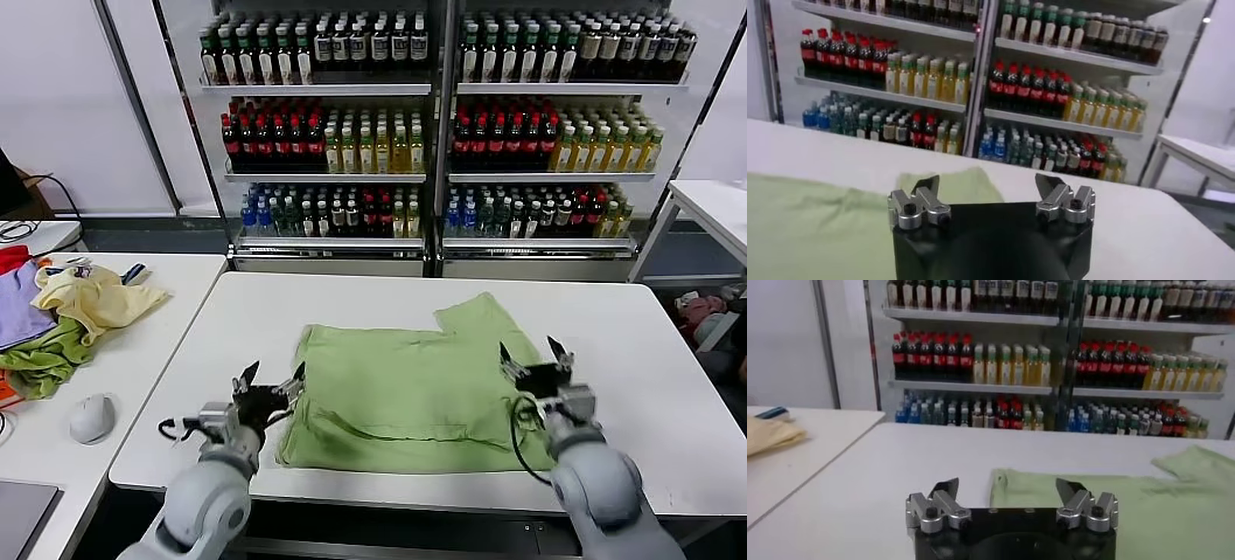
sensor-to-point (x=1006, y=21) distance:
1.24 m
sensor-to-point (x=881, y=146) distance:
0.51 m
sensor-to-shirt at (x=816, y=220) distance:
0.29 m
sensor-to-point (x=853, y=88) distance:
1.26 m
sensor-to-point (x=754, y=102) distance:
1.94 m
